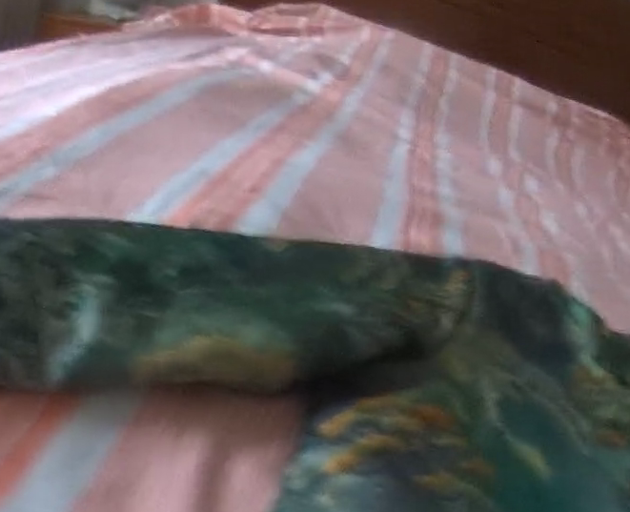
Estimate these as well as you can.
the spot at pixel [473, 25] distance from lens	169.8 cm.
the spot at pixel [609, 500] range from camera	31.6 cm.
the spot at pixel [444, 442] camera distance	30.5 cm.
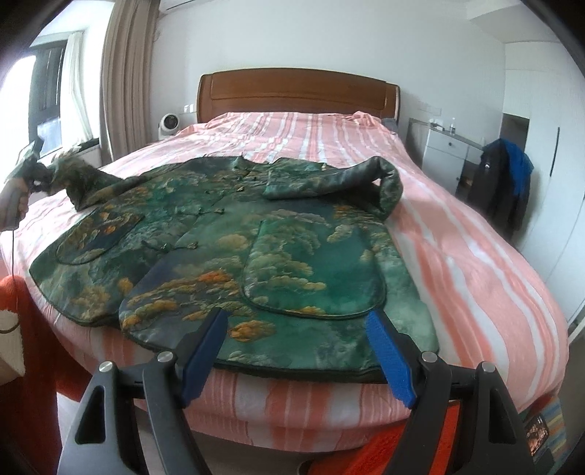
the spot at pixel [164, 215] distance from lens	30.5 cm.
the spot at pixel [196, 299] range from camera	17.6 cm.
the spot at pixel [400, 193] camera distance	36.6 cm.
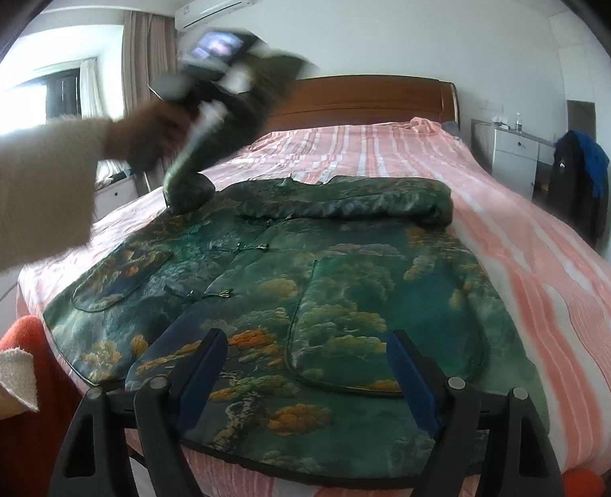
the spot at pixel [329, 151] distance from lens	135.3 cm.
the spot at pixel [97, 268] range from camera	27.8 cm.
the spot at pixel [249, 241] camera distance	31.5 cm.
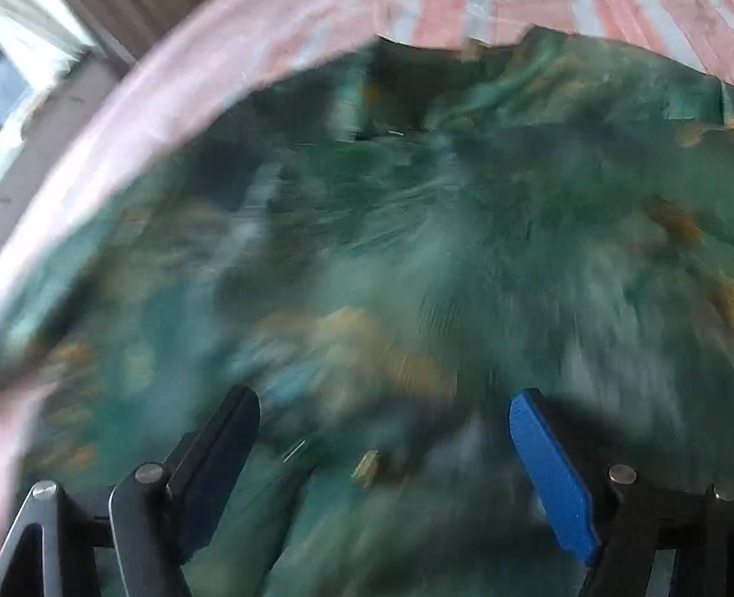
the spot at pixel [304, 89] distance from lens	27.2 cm.
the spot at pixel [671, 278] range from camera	10.6 cm.
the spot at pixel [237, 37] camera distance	52.3 cm.
